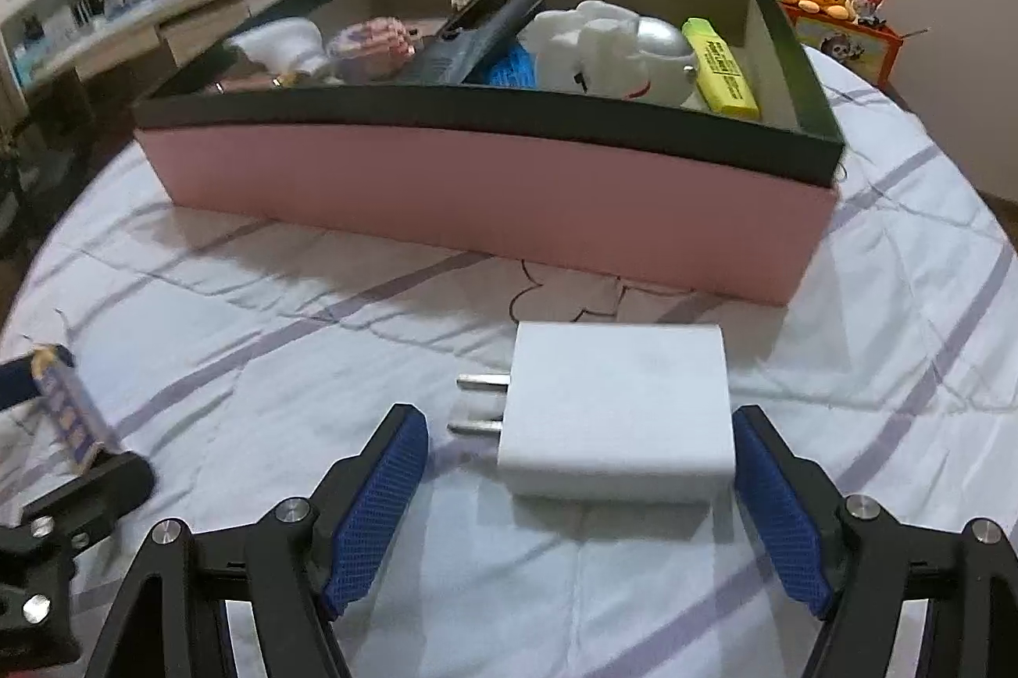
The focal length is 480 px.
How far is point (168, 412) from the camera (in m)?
0.110
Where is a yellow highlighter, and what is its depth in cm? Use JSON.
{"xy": [723, 86], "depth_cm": 20.5}
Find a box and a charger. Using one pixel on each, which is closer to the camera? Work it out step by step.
Box: at (662, 195), depth ≈ 12.3 cm
Charger: at (611, 410), depth ≈ 10.0 cm
Depths: 10.0 < 12.3
Closer: charger
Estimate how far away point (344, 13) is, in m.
0.274
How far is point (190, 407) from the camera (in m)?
0.113
